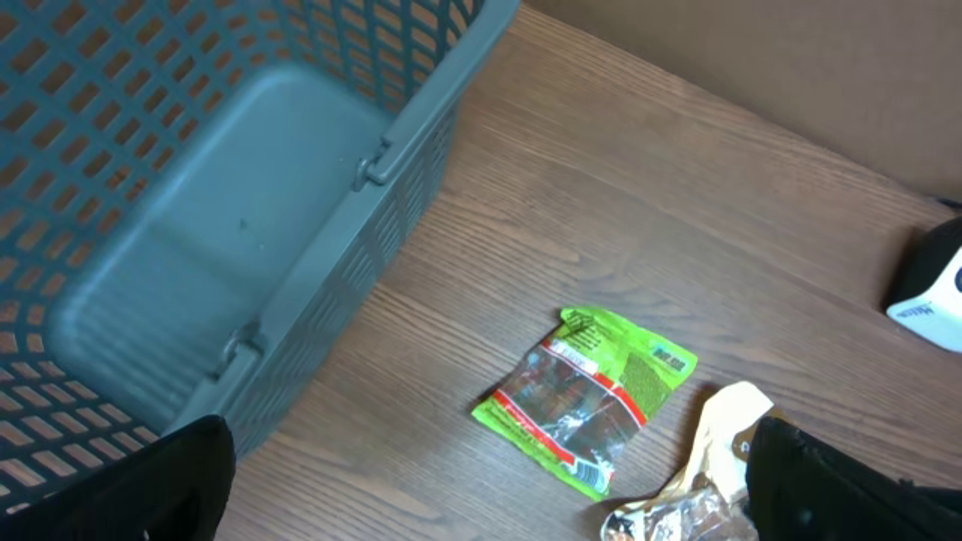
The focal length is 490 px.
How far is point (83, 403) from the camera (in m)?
0.398
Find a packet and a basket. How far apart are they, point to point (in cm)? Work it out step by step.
Packet: at (592, 382), depth ~ 44.3 cm
Basket: at (226, 126), depth ~ 50.8 cm
Difference across the image ~ 44.7 cm
Depth difference = 50.8 - 44.3 = 6.5 cm
Total distance = sqrt(difference across the image**2 + depth difference**2) = sqrt(44.7**2 + 6.5**2) = 45.2 cm
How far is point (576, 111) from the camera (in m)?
0.552
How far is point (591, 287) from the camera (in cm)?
50.6
